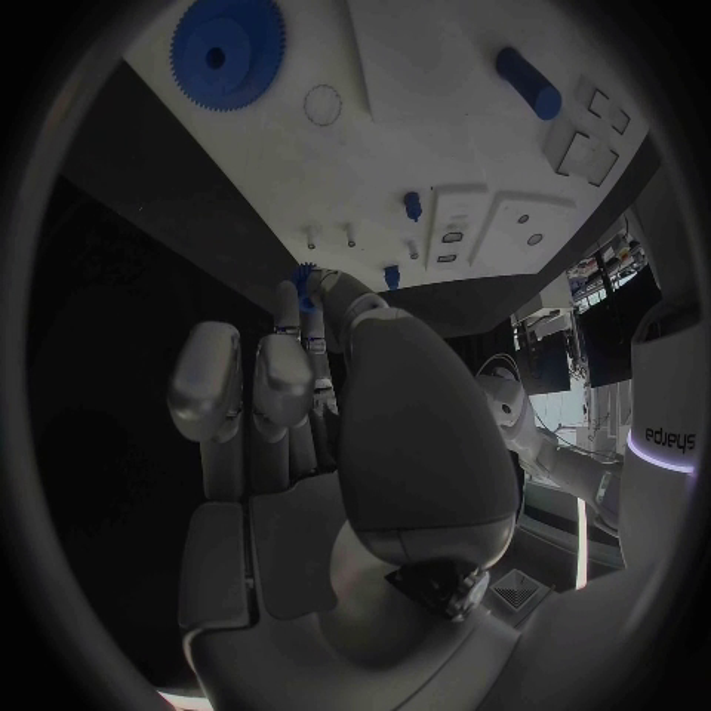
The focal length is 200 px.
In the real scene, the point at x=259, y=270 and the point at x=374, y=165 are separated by 18.6 centimeters, point to point.
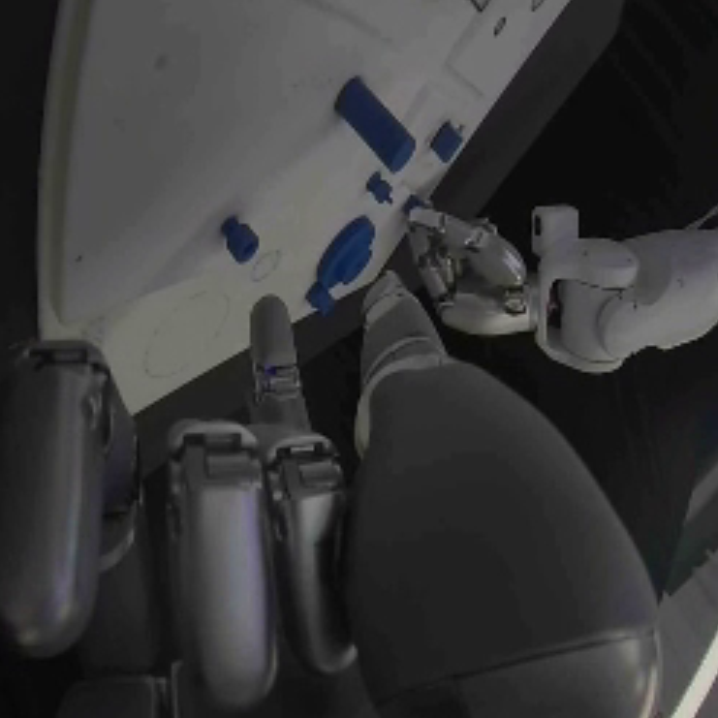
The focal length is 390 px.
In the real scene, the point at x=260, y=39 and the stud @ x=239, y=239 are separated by 6.9 centimeters, point to point.
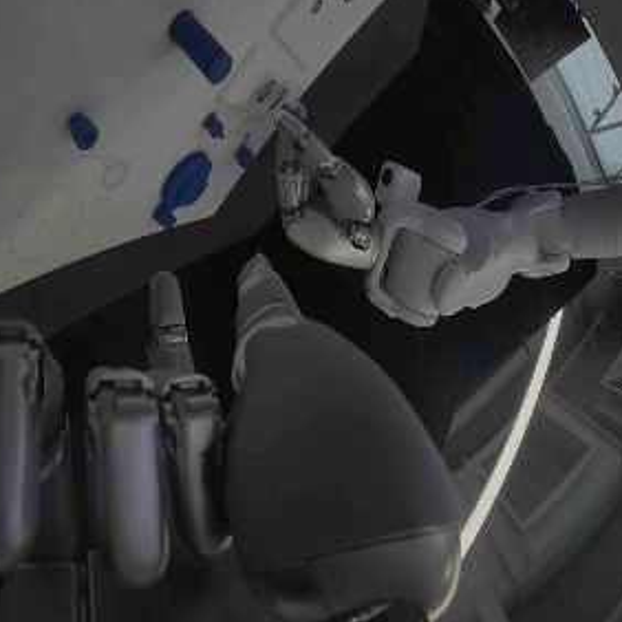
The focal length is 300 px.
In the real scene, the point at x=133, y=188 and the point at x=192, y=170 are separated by 6.6 centimeters, point to point.
